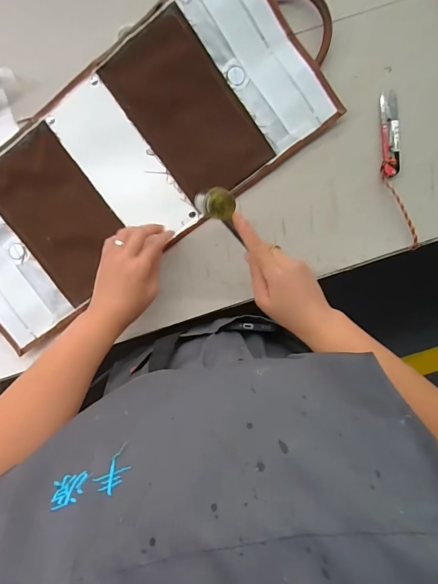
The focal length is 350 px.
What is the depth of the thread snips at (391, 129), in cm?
43.0
